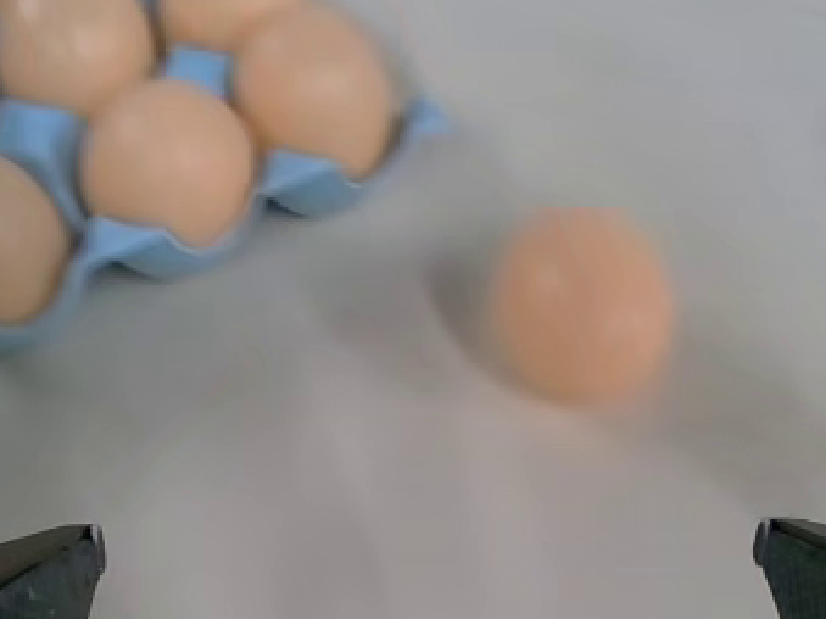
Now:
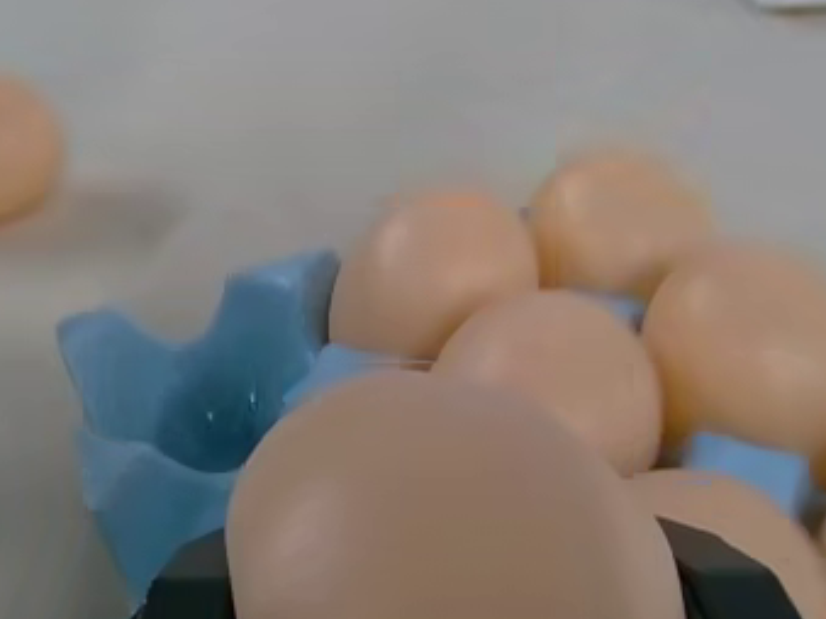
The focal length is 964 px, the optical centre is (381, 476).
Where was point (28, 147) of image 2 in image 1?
out of view
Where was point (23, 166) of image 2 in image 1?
out of view
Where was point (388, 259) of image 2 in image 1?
out of view
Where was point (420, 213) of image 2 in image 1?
out of view
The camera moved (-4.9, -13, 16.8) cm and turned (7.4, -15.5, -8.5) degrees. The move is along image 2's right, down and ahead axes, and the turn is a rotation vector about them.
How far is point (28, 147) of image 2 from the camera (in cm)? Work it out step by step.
In image 1: out of view, so can't triangulate
Estimated depth ≈ 27.7 cm
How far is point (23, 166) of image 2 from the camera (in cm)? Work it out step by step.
In image 1: out of view, so can't triangulate
Estimated depth ≈ 27.7 cm
